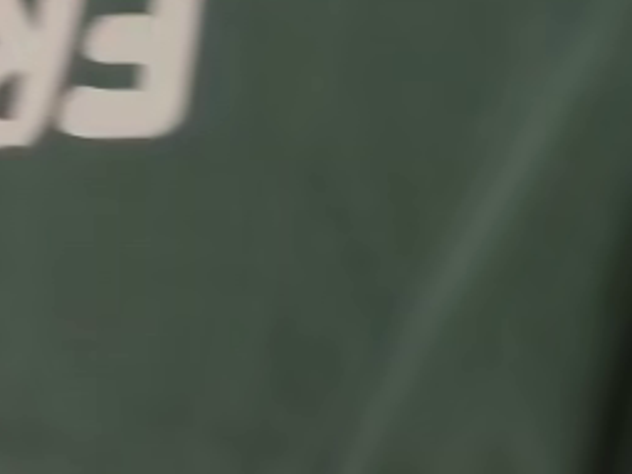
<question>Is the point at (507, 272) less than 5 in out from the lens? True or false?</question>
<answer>False</answer>
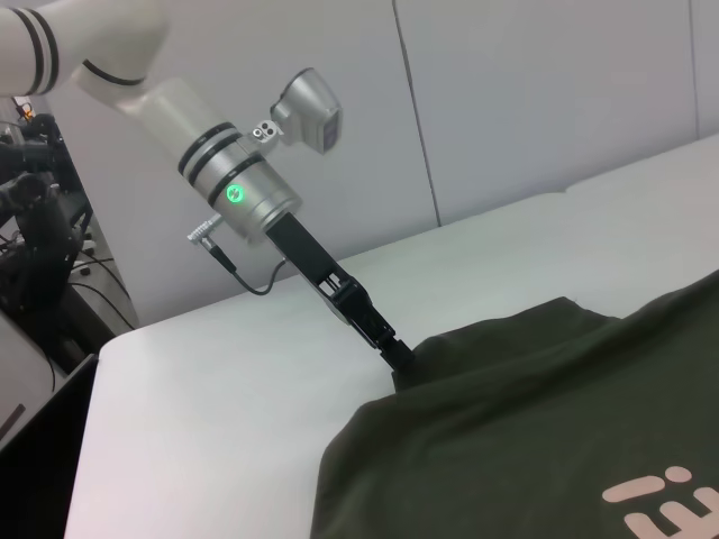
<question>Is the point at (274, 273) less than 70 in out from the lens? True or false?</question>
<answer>True</answer>
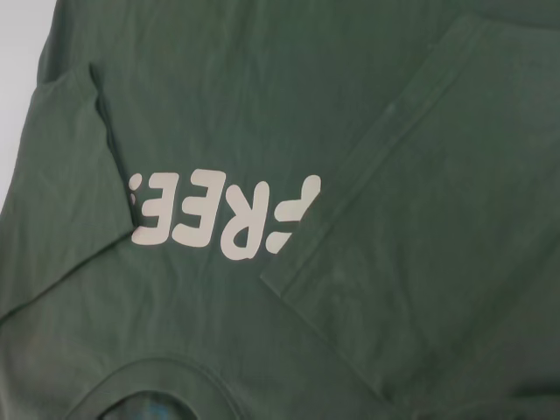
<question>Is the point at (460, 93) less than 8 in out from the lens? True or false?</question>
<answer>False</answer>
